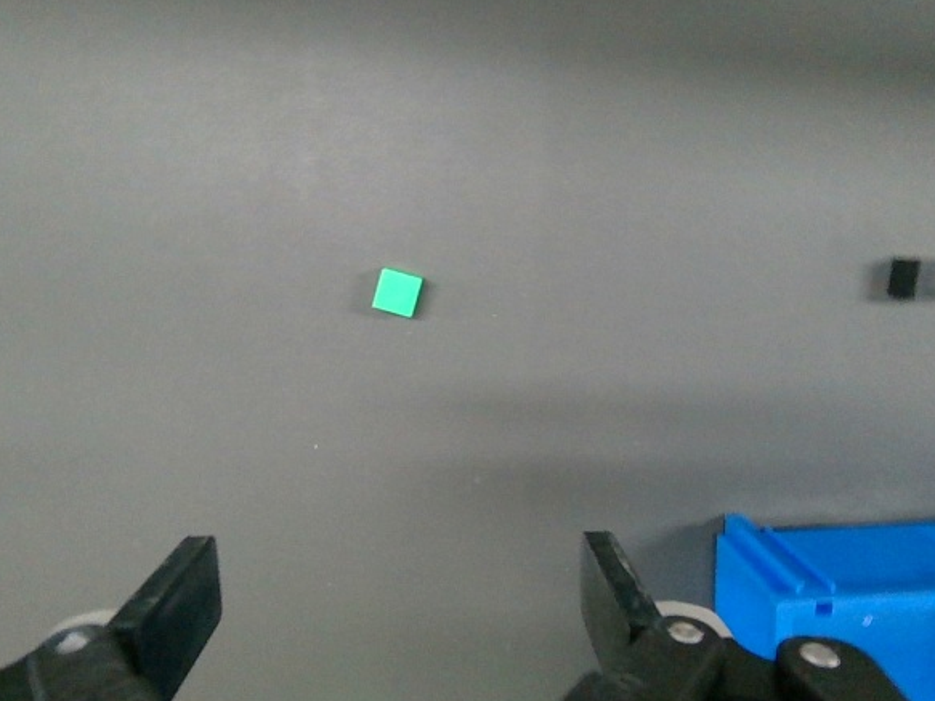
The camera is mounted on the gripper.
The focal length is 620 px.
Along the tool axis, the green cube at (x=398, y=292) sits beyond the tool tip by 40.8 cm.
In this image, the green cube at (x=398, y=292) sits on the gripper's left.
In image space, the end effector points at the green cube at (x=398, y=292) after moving up.
